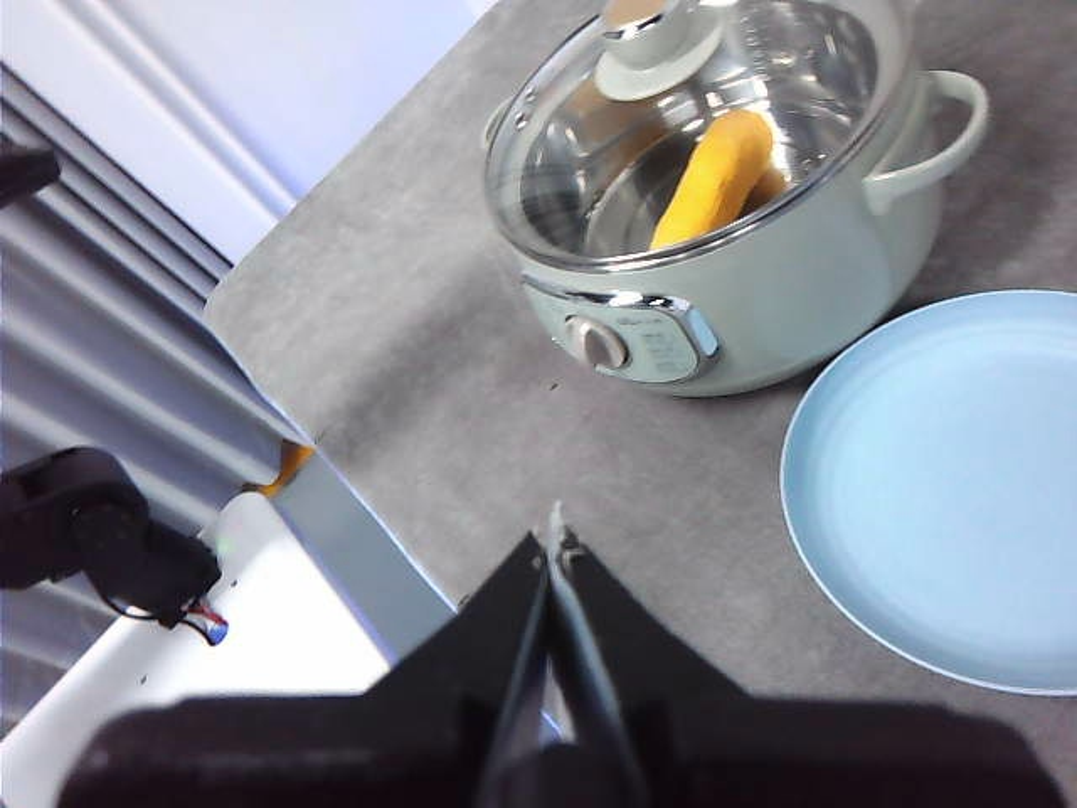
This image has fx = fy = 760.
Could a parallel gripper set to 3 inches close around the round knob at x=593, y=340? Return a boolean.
true
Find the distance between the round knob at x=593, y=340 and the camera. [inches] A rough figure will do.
16 inches
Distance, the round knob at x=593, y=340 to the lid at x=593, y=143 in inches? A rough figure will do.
6 inches
